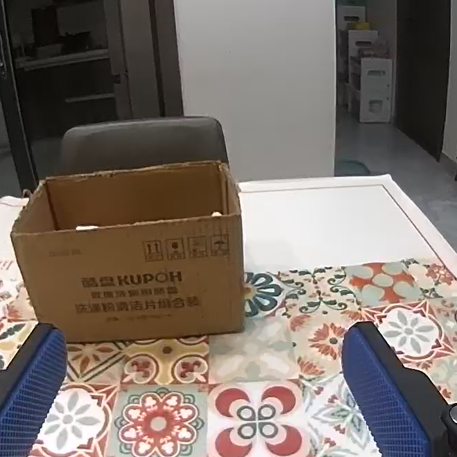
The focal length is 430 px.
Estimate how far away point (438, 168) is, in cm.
263.7
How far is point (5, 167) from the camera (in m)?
1.878
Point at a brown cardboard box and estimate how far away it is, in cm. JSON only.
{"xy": [132, 251], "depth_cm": 40.6}
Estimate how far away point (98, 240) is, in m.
0.399
